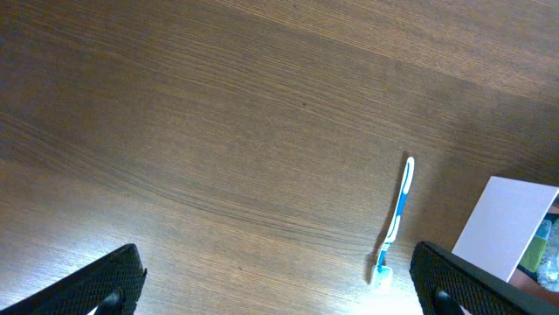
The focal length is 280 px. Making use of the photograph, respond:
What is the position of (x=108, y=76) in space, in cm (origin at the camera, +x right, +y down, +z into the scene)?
(-22.9, -10.8, 37.4)

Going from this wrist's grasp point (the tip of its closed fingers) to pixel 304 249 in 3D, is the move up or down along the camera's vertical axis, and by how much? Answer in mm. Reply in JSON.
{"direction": "down", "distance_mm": 93}

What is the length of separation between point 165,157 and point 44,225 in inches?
7.61

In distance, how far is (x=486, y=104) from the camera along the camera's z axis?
0.38 metres

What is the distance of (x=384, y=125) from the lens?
0.38 m

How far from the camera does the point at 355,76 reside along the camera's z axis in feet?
1.24

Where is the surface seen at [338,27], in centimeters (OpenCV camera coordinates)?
(7.7, -17.2, 37.4)

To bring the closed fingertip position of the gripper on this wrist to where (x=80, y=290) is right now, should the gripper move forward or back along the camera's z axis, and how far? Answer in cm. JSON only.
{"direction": "back", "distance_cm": 2.8}

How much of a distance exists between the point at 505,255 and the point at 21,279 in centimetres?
61.4

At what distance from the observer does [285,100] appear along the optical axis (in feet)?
1.24

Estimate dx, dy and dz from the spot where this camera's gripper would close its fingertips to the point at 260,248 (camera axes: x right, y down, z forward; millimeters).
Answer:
(-26, 90, 295)

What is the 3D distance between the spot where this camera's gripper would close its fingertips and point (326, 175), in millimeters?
297

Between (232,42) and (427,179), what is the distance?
0.32 meters

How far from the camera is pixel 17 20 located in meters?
0.37

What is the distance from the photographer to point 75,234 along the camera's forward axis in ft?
1.27

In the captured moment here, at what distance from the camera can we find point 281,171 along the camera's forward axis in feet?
1.26

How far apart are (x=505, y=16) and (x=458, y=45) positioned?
7.2cm

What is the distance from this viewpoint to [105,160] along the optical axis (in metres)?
0.38

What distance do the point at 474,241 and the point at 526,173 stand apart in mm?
129

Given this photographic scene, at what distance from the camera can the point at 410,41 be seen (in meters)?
0.38

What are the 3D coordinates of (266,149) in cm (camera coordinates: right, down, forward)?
(-1.8, -1.2, 38.2)

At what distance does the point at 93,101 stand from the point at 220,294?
314 millimetres
